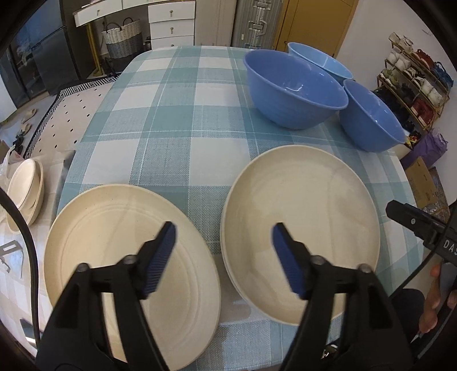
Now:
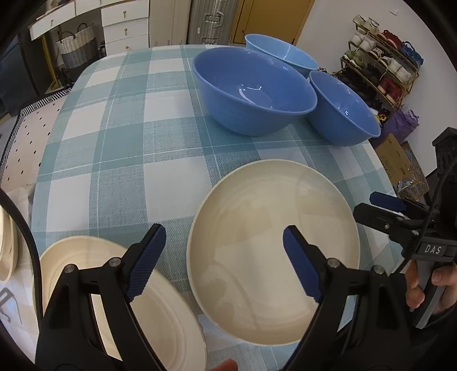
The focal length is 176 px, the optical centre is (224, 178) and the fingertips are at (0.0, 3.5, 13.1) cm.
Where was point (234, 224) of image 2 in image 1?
[268, 199]
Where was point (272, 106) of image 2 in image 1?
[309, 99]
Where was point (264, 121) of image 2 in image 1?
[301, 113]
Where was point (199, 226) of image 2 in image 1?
[234, 197]
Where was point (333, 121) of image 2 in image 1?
[363, 125]
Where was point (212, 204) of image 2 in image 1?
[247, 178]
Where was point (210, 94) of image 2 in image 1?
[257, 84]
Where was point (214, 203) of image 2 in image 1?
[249, 178]
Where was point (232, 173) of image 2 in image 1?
[268, 152]
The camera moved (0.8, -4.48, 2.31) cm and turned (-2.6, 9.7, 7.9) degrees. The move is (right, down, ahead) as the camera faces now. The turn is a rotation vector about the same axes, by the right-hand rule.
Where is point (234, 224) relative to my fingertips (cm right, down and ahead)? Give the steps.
In image 1: (268, 199)
Lens distortion: small
With the camera's turn undone = (268, 199) rotated by (2.6, -9.7, -7.9) degrees = (239, 186)
Parallax in y = 186 − 224 = -38 px
Pixels from centre = 186 − 178 = 8 px
Depth = (focal length × move down − pixels from centre × move ahead) / parallax = (176 × (-4.48) − 8 × 2.31) / (-38) = (-788.48 − 18.48) / (-38) = -806.96 / (-38) = 21.2 cm
Right of the camera = (x − centre x) × depth / focal length = (234 − 224) × 21.2 / 176 = 1.2 cm
Down from the camera = (y − centre y) × depth / focal length = (224 − 178) × 21.2 / 176 = 5.5 cm
From the fingertips = (right, down, depth) − fingertips = (1.2, 5.5, 21.2) − (0.0, 3.5, 13.1) = (1.2, 2.0, 8.1) cm
If I closed now, would that point be between the fingertips? no
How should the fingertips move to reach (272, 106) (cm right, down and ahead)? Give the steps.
In image 1: (309, 99)
Lens distortion: too large to triangulate
Depth ≈ 30.7 cm
Right of the camera ≈ 9.0 cm
Down from the camera ≈ -13.8 cm
From the fingertips = (right, down, depth) − fingertips = (9.0, -13.8, 30.7) − (0.0, 3.5, 13.1) = (9.0, -17.3, 17.6) cm
If I closed now, would that point be between the fingertips? no
